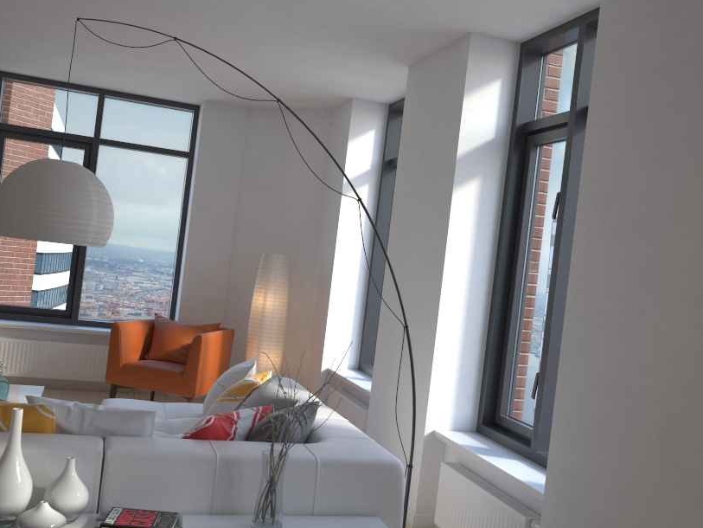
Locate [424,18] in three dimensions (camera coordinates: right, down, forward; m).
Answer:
(0.43, -1.43, 4.46)

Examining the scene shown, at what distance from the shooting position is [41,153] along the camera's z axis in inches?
303

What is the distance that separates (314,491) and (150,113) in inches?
229

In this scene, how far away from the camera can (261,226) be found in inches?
303

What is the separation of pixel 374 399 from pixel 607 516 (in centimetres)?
263

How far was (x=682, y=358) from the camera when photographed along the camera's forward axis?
2.65 metres

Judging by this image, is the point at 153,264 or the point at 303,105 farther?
the point at 153,264

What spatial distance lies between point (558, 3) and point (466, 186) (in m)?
1.16

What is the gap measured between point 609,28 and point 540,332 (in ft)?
5.81

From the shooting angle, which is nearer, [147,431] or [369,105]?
[147,431]

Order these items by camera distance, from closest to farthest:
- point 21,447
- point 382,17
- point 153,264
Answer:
point 21,447 < point 382,17 < point 153,264

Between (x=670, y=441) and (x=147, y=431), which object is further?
(x=147, y=431)

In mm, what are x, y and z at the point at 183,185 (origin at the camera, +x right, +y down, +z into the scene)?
(-1778, -830, 8134)

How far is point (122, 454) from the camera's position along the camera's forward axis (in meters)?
2.91

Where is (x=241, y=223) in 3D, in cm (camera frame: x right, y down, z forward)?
(-112, -41, 781)

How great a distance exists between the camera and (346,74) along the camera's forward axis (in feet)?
19.7

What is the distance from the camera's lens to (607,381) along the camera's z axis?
303 centimetres

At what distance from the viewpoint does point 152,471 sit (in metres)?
2.93

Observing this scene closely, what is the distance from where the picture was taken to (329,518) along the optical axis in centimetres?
310

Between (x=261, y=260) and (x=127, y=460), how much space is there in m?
4.29

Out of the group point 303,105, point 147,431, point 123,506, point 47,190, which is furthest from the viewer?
point 303,105

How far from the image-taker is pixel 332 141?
727 centimetres

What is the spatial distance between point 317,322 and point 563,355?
393 centimetres
